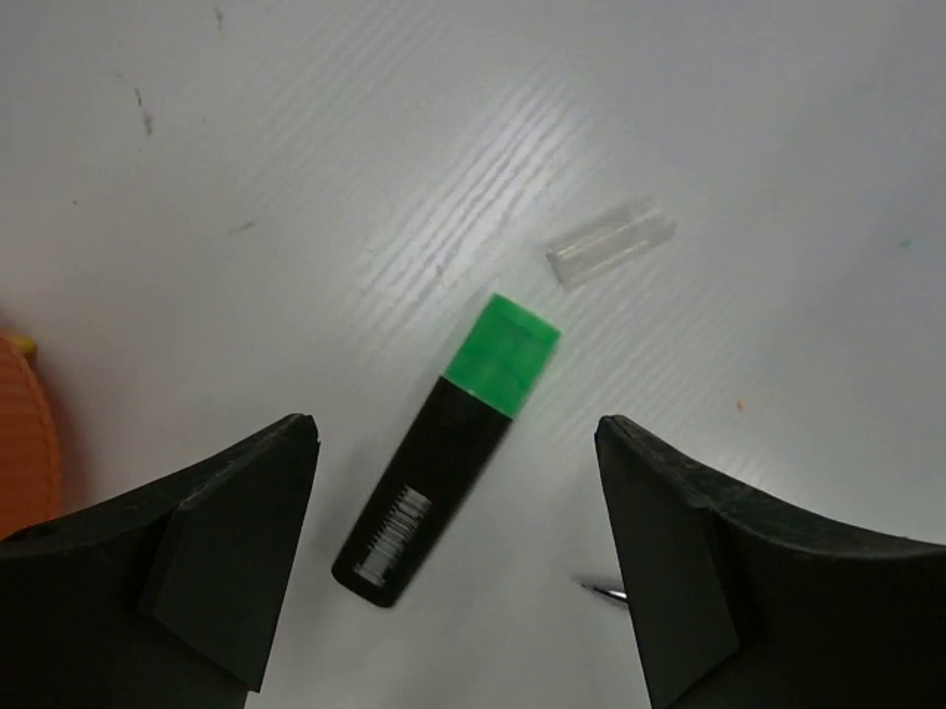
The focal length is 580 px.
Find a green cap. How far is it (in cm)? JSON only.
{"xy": [497, 365], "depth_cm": 18.0}
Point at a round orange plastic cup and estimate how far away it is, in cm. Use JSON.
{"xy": [31, 483], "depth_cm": 16.3}
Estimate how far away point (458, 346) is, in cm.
19.6
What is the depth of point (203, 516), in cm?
9.0
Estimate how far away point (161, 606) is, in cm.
7.8
